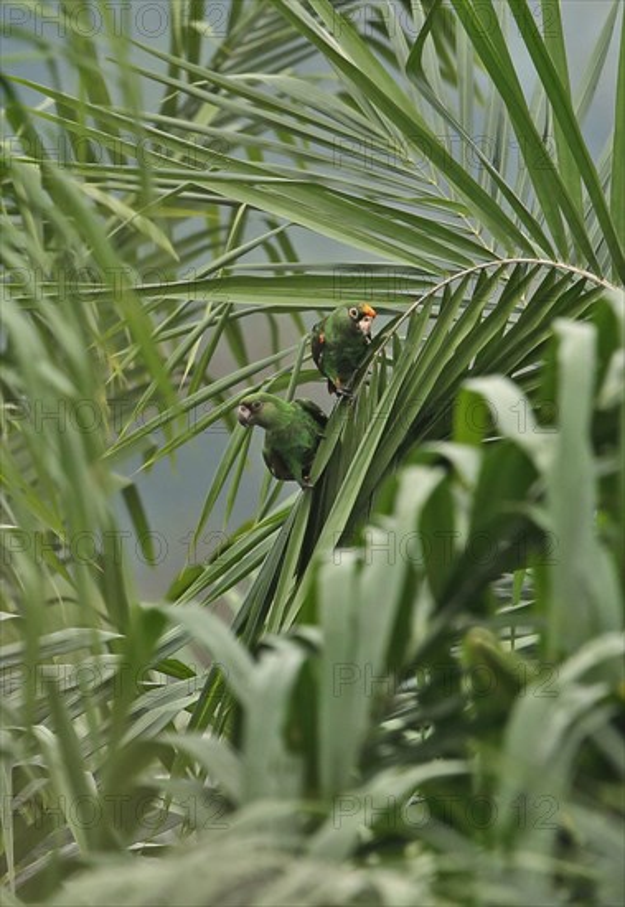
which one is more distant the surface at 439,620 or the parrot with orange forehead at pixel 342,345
parrot with orange forehead at pixel 342,345
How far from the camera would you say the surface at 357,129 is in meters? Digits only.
4.0
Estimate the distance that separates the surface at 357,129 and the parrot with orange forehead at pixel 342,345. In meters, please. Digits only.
0.5
